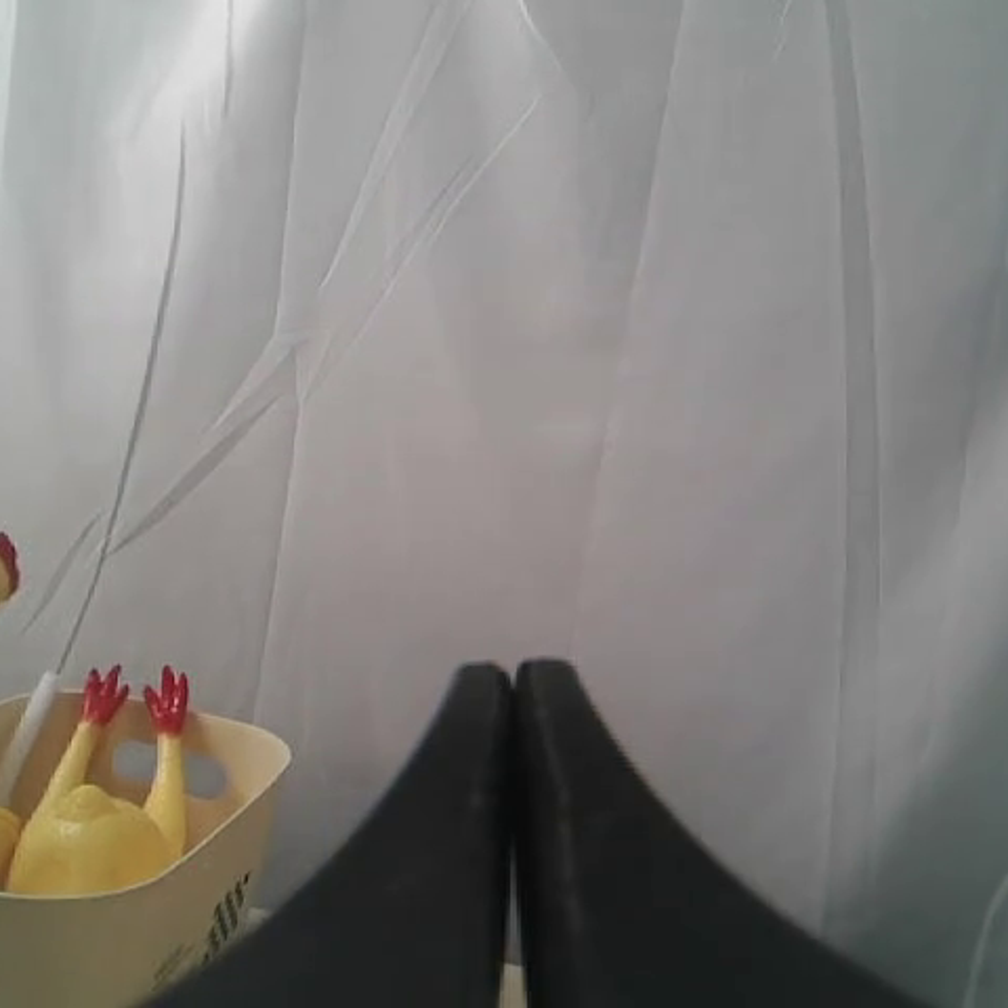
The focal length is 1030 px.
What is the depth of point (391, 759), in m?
0.842
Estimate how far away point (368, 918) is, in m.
0.069
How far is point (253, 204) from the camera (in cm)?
82.4
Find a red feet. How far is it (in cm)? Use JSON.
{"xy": [169, 704], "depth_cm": 65.3}
